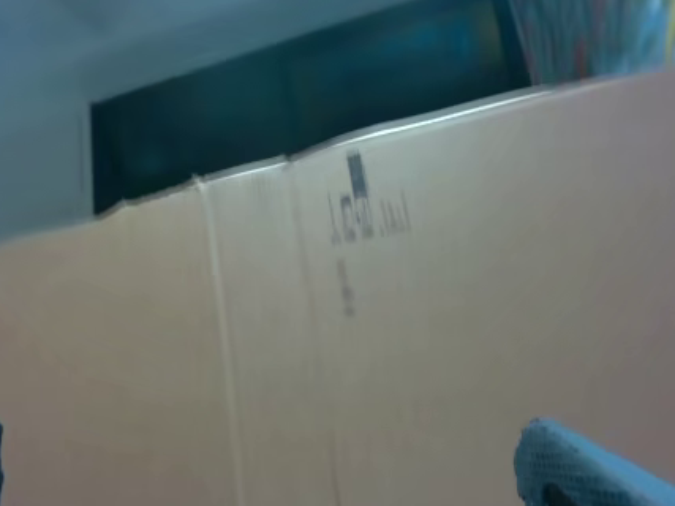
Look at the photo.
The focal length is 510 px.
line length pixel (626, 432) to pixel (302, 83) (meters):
2.88
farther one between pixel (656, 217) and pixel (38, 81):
pixel (38, 81)
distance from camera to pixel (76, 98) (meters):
3.40
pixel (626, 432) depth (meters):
0.62
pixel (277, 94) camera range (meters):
3.18
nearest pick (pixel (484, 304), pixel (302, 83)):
pixel (484, 304)
